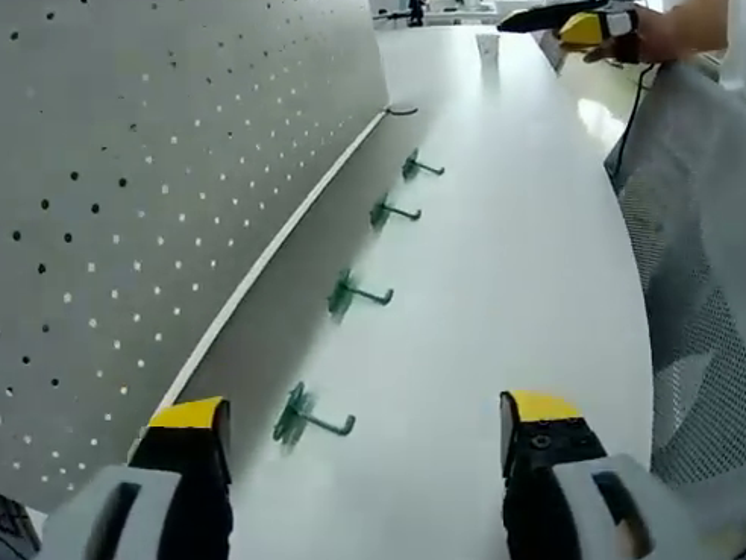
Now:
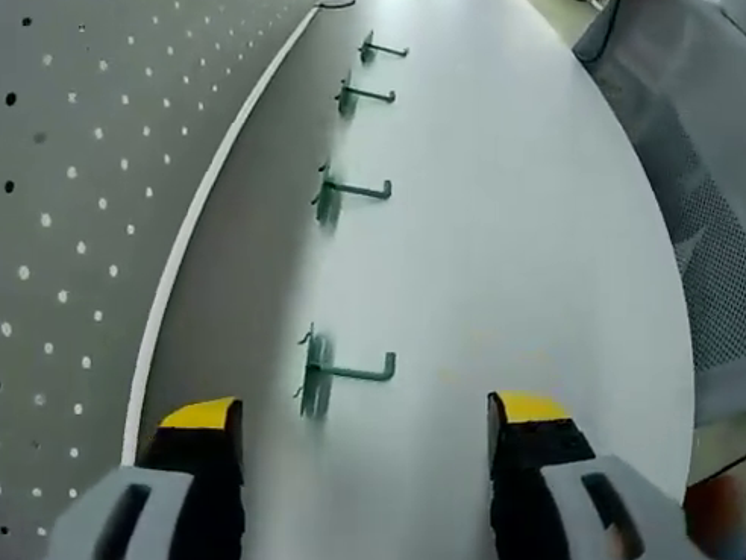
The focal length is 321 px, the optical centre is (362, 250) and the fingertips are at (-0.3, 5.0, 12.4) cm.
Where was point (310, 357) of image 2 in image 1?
[293, 403]
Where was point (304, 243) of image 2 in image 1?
[314, 329]
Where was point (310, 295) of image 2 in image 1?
[309, 366]
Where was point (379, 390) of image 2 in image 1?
[340, 441]
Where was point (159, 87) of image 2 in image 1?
[227, 181]
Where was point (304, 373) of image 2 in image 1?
[284, 411]
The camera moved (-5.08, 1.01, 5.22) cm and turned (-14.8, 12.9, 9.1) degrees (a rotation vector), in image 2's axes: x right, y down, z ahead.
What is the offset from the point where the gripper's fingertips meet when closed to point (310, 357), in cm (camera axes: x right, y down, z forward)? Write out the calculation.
Same point in image 1: (293, 403)
Lens distortion: noticeable, but triangulation still works here
Without the rotation = (293, 403) rotated by (14.8, -12.9, -9.1) degrees = (241, 331)
Disparity in x = 241 - 310 = -69 px
Pixels from centre = 241 - 362 = -121 px
Depth = (focal length * move right - pixels from centre * move ahead) / disparity = (321 * (-5.08) - (-121) * 5.22) / (-69) = (-1630.68 - (-631.62)) / (-69) = -999.06 / (-69) = 14.5 cm
Right of the camera ≈ -2.5 cm
Down from the camera ≈ 5.0 cm
From the fingertips = (right, down, depth) - fingertips = (-2.5, 5.0, 14.5) - (-0.3, 5.0, 12.4) = (-2.2, 0.0, 2.1) cm
Would the fingertips close on that exact spot? no
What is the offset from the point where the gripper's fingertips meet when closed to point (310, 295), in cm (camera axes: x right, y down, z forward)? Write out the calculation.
Same point in image 1: (309, 366)
Lens distortion: small
Without the rotation = (309, 366) rotated by (14.8, -12.9, -9.1) degrees = (249, 295)
Disparity in x = 249 - 310 = -61 px
Pixels from centre = 249 - 362 = -113 px
Depth = (focal length * move right - pixels from centre * move ahead) / disparity = (321 * (-5.08) - (-113) * 5.22) / (-61) = (-1630.68 - (-589.86)) / (-61) = -1040.82 / (-61) = 17.1 cm
Right of the camera = (x - centre x) * depth / focal length = (310 - 362) * 17.1 / 321 = -2.8 cm
Down from the camera = (y - centre y) * depth / focal length = (295 - 250) * 17.1 / 321 = 2.4 cm
From the fingertips = (right, down, depth) - fingertips = (-2.8, 2.4, 17.1) - (-0.3, 5.0, 12.4) = (-2.5, -2.6, 4.7) cm
Would the fingertips close on that exact spot? no
